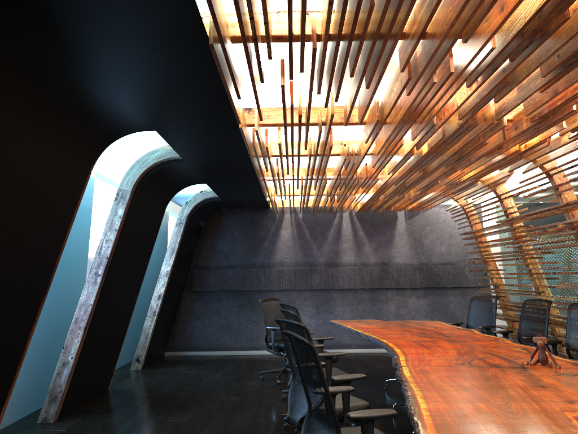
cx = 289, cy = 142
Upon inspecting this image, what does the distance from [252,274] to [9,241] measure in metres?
7.34

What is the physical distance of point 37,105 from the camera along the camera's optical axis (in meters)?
3.74

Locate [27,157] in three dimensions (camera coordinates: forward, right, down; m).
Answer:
(3.88, -2.05, 0.12)

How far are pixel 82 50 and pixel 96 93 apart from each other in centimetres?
78

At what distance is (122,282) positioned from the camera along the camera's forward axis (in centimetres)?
672

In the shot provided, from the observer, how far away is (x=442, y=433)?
7.92 ft

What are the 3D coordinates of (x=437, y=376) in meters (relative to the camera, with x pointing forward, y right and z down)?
(3.77, 1.13, 1.78)

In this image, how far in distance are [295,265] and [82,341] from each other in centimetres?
562

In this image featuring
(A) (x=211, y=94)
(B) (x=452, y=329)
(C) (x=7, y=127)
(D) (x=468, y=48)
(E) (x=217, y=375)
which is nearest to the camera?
(D) (x=468, y=48)

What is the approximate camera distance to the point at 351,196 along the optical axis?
9300 mm

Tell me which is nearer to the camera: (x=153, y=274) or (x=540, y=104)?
(x=540, y=104)

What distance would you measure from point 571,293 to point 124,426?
6974mm

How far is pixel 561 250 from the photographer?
8364 mm

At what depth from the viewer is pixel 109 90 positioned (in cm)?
399

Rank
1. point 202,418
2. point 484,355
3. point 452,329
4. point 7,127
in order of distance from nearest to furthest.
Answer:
point 7,127
point 484,355
point 202,418
point 452,329

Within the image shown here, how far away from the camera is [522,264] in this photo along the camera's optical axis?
7.38 metres

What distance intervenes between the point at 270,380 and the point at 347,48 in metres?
6.42

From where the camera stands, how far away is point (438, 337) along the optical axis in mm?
6081

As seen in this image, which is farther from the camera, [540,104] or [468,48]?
[540,104]

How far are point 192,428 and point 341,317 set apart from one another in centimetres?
568

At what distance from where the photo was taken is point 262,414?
584 cm

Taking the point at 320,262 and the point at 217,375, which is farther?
the point at 320,262

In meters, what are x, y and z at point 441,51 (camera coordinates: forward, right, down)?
(3.18, 0.98, -0.59)
